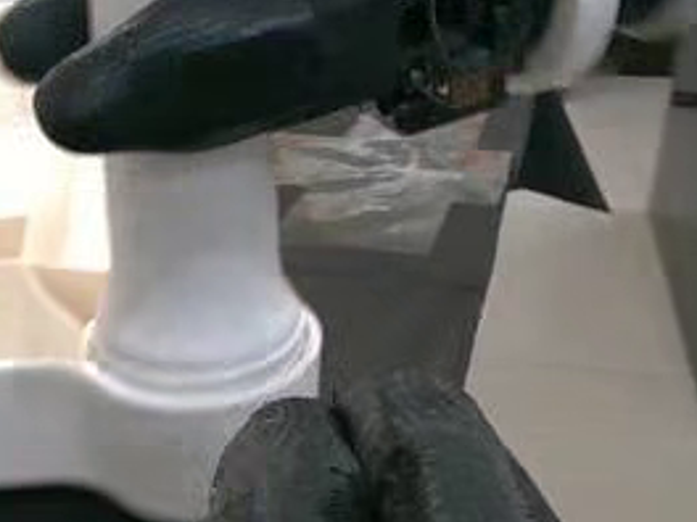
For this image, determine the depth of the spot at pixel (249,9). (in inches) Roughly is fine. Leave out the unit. 8
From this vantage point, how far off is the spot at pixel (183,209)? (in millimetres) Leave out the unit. 231
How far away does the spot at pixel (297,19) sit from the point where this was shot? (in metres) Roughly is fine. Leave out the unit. 0.20
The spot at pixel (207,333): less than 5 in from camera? No
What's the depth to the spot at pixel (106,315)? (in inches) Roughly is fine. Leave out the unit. 10
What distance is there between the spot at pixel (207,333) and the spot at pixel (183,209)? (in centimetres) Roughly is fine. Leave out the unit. 3
